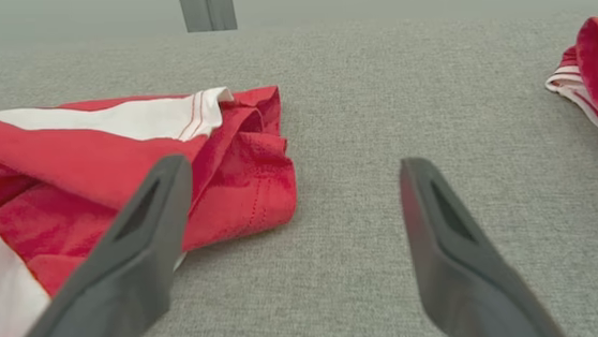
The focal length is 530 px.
Can you see whether the surface at (275, 101) or the surface at (520, 230) is farther from the camera? Return JSON.
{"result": "surface at (275, 101)"}
Which has more distance from the camera: the surface at (250, 198) or the surface at (252, 101)? Return JSON.
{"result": "surface at (252, 101)"}
What's the distance from my viewpoint to the surface at (10, 224) in cm? Return JSON.
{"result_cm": 23.8}
So is the surface at (313, 17) further from the camera than 36 cm, would you say? Return JSON.
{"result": true}
Tell me the distance between the surface at (252, 101) and the surface at (520, 230). (Unit: cm) Return JSON.
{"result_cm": 14.5}
